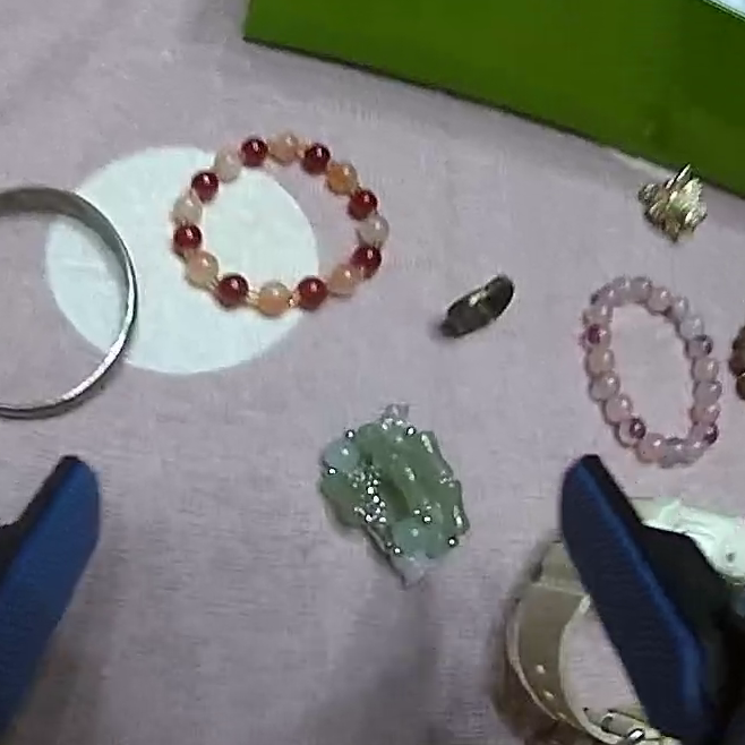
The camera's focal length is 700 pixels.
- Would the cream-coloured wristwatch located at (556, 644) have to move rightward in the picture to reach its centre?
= no
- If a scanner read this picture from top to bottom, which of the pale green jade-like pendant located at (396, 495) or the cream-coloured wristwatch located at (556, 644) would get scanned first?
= the pale green jade-like pendant
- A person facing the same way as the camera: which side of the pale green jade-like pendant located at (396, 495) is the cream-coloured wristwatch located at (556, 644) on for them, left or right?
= right
